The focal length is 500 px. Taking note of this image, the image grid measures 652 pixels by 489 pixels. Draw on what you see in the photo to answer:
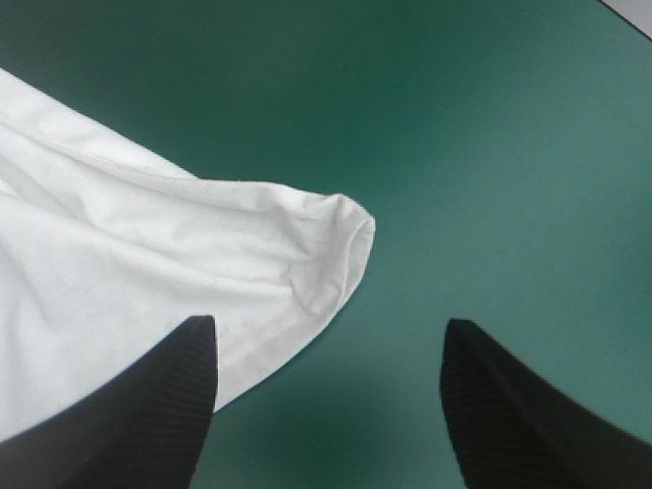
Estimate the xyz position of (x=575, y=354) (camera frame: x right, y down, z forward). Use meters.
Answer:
(0.114, 0.061, 0.232)

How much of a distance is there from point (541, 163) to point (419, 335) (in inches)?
4.39

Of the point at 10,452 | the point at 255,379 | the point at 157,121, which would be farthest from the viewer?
the point at 157,121

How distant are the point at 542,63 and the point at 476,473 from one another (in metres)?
0.244

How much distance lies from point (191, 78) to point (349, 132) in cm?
9.0

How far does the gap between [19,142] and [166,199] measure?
0.078 meters

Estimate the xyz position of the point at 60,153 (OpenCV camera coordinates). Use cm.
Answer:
(-13.1, -3.4, 25.2)

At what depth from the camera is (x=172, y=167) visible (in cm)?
25.1

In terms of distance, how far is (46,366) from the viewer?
0.712ft

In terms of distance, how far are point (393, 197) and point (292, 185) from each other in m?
0.051

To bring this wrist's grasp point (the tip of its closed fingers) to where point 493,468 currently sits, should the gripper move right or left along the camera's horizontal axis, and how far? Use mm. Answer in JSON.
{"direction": "right", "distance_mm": 29}

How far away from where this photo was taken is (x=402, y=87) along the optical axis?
273 millimetres

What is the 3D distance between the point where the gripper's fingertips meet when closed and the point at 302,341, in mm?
104

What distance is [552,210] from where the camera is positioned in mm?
254

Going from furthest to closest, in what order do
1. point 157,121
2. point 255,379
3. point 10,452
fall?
point 157,121
point 255,379
point 10,452

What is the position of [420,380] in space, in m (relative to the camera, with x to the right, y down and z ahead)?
(0.042, 0.071, 0.226)

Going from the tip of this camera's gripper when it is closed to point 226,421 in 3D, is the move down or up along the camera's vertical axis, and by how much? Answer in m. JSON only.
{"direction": "down", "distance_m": 0.054}

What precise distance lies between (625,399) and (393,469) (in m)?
0.108

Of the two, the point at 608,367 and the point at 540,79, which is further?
the point at 540,79

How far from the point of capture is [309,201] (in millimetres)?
225

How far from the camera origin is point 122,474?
7.0cm

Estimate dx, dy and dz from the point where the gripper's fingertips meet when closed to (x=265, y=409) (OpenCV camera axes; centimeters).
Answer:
(-2.7, 5.0, 9.7)

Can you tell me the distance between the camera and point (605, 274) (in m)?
0.245

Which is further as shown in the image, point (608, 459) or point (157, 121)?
point (157, 121)

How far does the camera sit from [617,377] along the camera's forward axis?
0.229 meters

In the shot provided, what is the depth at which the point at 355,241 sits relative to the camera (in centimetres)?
22.2

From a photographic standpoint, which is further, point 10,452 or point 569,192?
point 569,192
